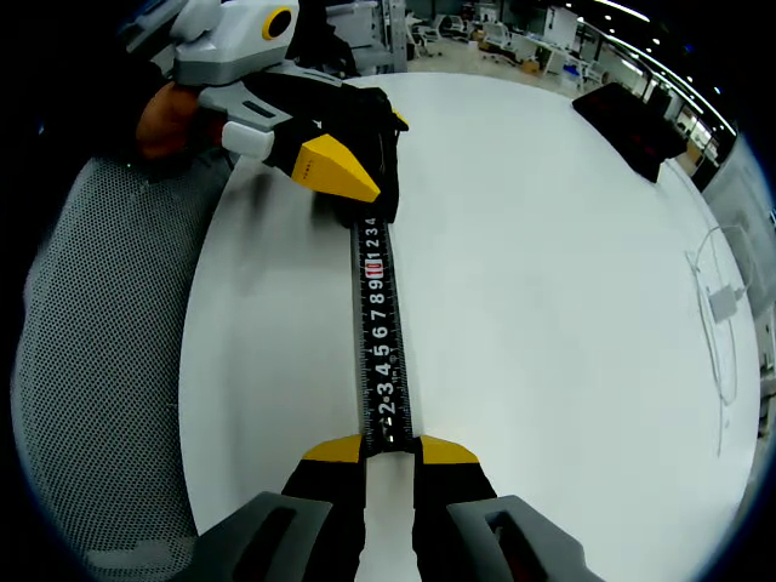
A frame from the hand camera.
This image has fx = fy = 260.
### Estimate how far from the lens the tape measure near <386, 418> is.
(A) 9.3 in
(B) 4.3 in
(B)

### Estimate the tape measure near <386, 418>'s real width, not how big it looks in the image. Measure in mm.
21 mm

